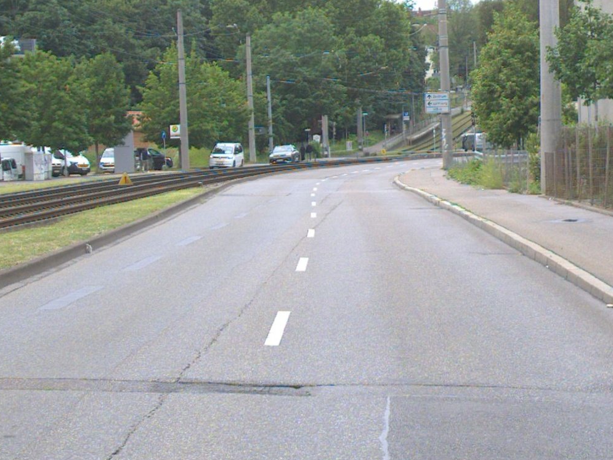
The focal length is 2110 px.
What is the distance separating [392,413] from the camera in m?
12.2

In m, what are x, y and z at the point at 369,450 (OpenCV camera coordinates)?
(0.32, 1.11, 10.72)

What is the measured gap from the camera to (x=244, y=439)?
1107 cm

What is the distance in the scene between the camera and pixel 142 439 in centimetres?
1112

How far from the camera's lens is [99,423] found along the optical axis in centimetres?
1170

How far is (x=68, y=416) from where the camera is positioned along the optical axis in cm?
1194

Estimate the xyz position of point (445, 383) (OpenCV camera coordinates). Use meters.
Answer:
(0.89, 0.98, 13.58)

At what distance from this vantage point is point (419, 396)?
13176 millimetres

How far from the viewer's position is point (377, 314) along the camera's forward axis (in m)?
18.8

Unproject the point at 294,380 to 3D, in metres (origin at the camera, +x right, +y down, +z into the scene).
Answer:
(-0.08, 0.98, 13.80)

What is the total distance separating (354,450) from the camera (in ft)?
35.3

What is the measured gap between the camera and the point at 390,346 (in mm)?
16003
